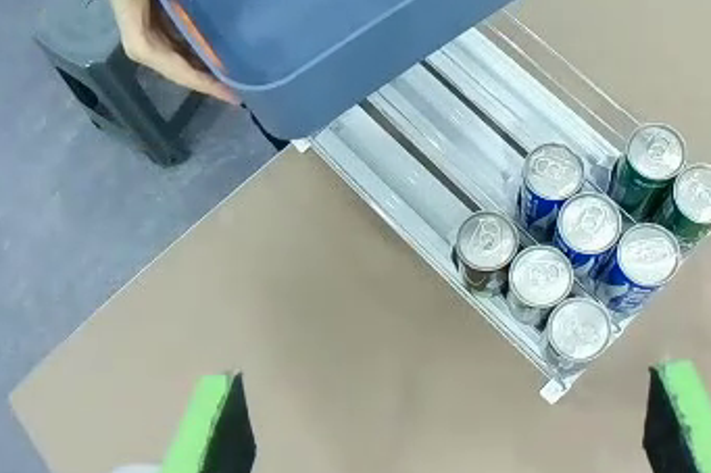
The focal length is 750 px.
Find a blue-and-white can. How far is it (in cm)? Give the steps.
Location: (647, 257)
Opposite edges: (617, 249), (657, 289)
Span in pixels = √((657 - 617)² + (289 - 249)²) = 57 px
Physical span ≈ 4.6 cm
Distance = focal length · physical span / span in pixels = 750 · 4.6 / 57 = 60.5 cm
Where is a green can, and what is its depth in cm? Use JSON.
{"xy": [699, 203], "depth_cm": 59.2}
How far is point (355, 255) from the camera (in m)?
0.74
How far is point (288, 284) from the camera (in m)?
0.73
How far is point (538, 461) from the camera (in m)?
0.66
